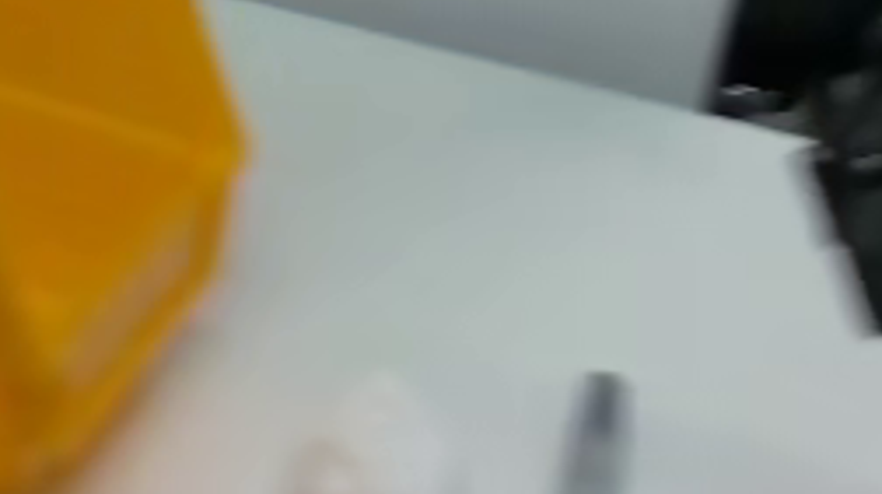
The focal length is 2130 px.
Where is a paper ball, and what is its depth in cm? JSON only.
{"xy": [383, 474], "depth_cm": 51.0}
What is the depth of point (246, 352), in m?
0.599
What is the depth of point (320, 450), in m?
0.519
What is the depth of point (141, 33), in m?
0.573
